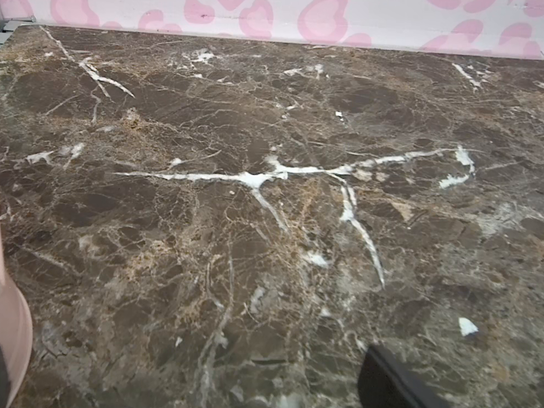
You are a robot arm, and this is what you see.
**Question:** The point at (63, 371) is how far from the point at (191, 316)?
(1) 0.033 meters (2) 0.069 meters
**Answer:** 2

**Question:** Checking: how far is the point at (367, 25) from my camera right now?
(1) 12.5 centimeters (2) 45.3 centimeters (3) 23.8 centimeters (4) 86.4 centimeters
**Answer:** 2

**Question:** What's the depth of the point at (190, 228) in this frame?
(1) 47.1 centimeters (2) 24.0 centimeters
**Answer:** 2

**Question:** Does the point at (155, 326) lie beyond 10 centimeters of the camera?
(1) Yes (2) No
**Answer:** 1

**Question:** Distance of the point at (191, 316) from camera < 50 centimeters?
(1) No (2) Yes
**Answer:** 2

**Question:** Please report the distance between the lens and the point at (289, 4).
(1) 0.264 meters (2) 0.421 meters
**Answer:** 2

